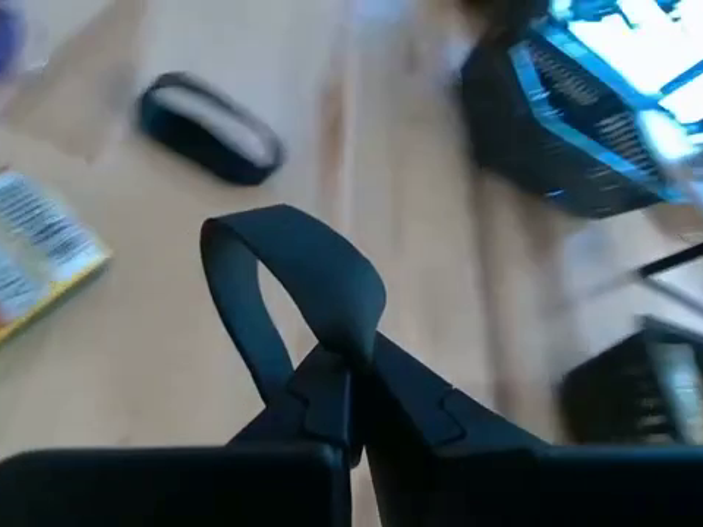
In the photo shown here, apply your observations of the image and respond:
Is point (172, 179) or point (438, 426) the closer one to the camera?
point (438, 426)

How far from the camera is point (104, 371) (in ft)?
0.408

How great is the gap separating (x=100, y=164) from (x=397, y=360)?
121 millimetres

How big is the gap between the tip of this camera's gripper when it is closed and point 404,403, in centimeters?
4.0

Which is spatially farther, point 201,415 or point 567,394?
point 567,394

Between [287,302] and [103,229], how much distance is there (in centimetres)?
6.6

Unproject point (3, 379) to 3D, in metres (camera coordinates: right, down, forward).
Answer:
(-0.085, 0.029, 0.110)

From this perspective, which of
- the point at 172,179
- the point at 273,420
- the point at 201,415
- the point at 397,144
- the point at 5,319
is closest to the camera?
the point at 273,420

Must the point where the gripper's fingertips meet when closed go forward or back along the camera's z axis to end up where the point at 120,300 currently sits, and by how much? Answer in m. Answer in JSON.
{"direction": "forward", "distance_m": 0.026}

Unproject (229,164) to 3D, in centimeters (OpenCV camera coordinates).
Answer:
(-4.6, -3.7, 17.4)

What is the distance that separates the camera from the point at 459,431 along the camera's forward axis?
0.063 meters

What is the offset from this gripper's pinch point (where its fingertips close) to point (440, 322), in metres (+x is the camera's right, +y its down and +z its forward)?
(0.037, 0.008, 0.107)

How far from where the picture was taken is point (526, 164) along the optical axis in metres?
0.298

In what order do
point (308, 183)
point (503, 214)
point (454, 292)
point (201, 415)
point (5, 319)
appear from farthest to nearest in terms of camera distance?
point (503, 214), point (454, 292), point (308, 183), point (201, 415), point (5, 319)

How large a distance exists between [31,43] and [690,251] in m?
0.407

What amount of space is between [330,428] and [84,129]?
0.141 metres

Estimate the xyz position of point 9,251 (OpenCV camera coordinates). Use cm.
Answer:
(-8.3, -0.3, 10.8)

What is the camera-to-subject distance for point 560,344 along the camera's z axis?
0.267 m

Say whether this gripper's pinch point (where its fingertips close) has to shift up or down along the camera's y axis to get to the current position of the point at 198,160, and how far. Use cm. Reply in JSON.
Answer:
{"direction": "up", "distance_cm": 5.6}

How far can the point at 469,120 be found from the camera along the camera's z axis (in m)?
0.318

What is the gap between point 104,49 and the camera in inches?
6.76

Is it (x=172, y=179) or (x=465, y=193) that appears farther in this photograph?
(x=465, y=193)

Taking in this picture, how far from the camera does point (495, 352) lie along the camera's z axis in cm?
23.1

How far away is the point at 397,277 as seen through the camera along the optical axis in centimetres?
21.3

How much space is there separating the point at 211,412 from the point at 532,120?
0.222 meters

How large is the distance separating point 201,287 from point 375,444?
0.298ft

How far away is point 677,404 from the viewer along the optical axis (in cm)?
20.6
